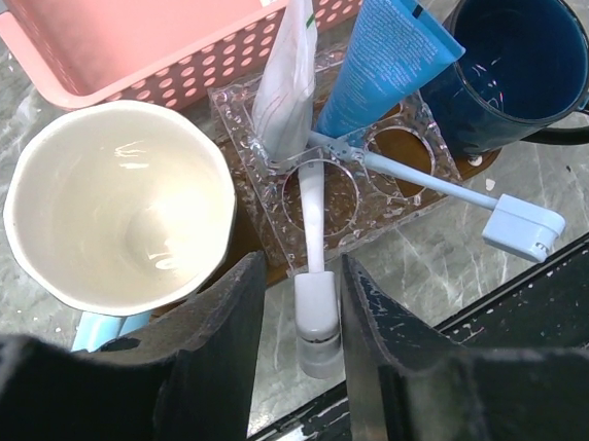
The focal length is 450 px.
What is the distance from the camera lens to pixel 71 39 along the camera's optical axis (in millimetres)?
318

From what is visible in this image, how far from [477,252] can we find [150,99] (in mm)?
254

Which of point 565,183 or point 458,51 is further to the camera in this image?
point 565,183

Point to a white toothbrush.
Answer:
(313,205)

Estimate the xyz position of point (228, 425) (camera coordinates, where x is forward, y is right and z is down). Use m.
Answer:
(0.104, -0.015, 0.047)

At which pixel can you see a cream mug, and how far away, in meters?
(117,220), 0.227 meters

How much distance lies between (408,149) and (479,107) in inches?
1.87

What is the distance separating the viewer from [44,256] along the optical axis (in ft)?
0.56

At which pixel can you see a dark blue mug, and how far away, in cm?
(514, 56), 28.6 cm

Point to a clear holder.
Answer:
(349, 194)

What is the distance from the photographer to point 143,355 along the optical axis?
7.0cm

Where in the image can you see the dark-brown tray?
(243, 243)

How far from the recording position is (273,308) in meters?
0.31

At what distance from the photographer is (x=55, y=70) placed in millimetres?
240

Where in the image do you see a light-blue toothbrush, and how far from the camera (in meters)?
(447, 189), 0.210 meters

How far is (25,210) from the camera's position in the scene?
0.17m

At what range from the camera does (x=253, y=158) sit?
0.22 metres

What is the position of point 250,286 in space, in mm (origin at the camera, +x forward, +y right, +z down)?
(131, -13, 19)

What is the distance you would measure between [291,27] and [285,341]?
21.6 cm

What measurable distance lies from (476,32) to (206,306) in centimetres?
27.1

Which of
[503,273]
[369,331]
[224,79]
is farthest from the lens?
[503,273]

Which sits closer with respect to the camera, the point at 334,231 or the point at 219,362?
the point at 219,362

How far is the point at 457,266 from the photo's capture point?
33.0 centimetres
